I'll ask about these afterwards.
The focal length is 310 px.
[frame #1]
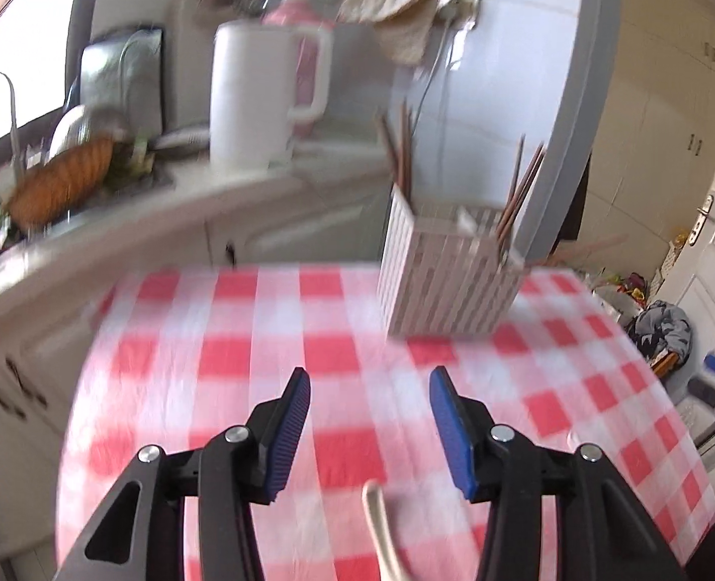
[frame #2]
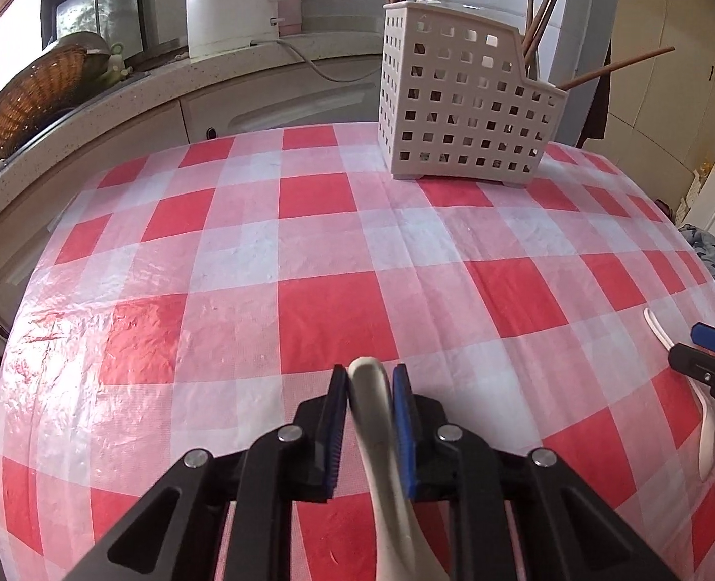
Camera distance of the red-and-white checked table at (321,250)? ~0.188 m
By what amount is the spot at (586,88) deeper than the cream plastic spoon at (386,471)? ~0.317 m
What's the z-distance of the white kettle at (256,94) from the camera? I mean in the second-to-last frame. ~0.384 m
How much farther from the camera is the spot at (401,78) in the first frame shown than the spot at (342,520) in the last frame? 0.474 m
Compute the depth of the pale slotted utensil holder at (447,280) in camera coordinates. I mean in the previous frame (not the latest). ~0.291 m
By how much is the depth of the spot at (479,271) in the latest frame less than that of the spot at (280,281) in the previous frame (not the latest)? 0.216 m
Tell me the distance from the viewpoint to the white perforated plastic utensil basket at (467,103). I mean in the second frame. ~0.191 m
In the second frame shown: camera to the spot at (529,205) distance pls ~0.238 m
